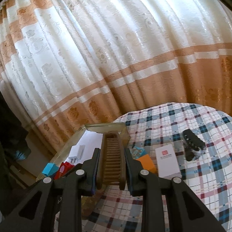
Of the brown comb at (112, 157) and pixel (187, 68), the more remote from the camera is pixel (187, 68).
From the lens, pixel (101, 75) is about 470 millimeters away.
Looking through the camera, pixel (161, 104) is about 402 millimeters away.
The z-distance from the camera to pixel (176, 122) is 290 millimeters.
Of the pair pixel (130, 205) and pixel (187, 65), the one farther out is pixel (187, 65).
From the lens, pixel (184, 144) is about 201 millimeters away.
